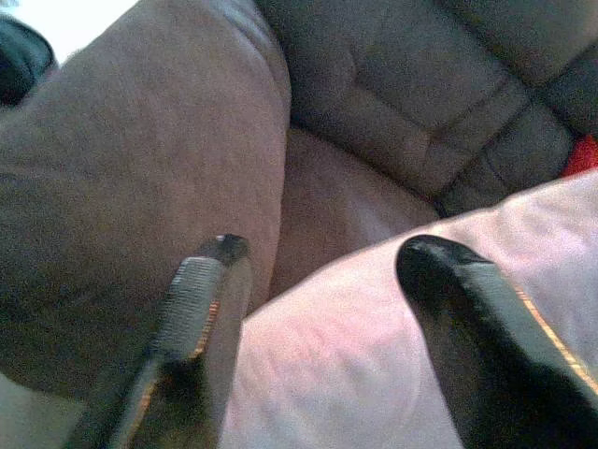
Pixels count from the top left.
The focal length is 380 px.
(1) Tell me which of the point at (529, 129) and the point at (102, 180) is more distant from the lens.
Solution: point at (529, 129)
(2) Calculate the distance from the point at (95, 243) to the point at (102, 180). Use m. Leave out the unit.
Solution: 0.047
(3) Depth check: which is nearer the camera, the point at (143, 141) or the point at (95, 243)?
Solution: point at (95, 243)
(4) Please tell me the depth of the point at (35, 283) as seen from the camera. Use m. Leave out the unit.
Solution: 0.230
(5) From the camera, how far is the point at (55, 304), in m? Leave out the unit.
Solution: 0.238
(6) Depth to the point at (506, 131), please. Use m. Leave out the unit.
Solution: 0.852
(7) Please estimate how far the point at (506, 131) lies from the point at (143, 141). Use m. Leave out the unit.
Solution: 0.829
(8) How far do you reckon the point at (55, 304) is from the point at (35, 283), in m? Leave out the unit.
Solution: 0.018
